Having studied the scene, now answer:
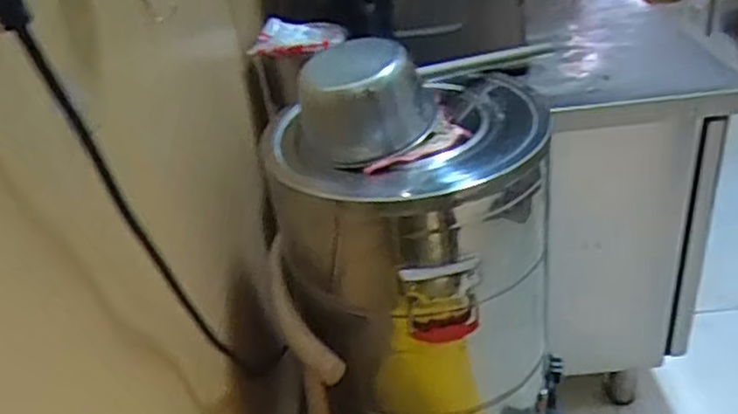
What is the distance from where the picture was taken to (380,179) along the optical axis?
767mm

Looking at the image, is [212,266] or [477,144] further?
[212,266]

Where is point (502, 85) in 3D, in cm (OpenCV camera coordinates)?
(18.7, -17.1, 95.4)

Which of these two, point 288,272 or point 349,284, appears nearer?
point 349,284

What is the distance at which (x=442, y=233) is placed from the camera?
765 mm

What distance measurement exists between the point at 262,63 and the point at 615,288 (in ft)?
2.638

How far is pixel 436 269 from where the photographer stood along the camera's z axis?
2.573 feet

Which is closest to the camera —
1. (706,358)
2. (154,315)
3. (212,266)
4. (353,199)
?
(154,315)

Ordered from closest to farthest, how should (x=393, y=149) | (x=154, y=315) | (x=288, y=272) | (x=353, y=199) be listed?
(x=154, y=315) < (x=353, y=199) < (x=393, y=149) < (x=288, y=272)

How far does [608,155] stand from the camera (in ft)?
3.837

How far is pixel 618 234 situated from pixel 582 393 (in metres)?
0.418

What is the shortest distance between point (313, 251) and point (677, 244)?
0.788m

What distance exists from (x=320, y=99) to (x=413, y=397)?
16.77 inches

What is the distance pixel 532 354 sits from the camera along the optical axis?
115.3cm

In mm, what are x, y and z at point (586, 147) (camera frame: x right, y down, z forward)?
(369, -102, 1152)

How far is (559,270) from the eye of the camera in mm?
1302

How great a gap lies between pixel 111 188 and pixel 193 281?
1.923 feet

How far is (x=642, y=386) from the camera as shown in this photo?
1532mm

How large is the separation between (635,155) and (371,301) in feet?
2.008

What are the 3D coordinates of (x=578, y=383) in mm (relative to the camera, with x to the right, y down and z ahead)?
(455, 385, 1474)

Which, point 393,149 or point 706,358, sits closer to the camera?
point 393,149

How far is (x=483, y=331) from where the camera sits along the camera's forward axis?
0.851 meters

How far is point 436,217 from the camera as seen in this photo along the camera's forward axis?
2.458 ft
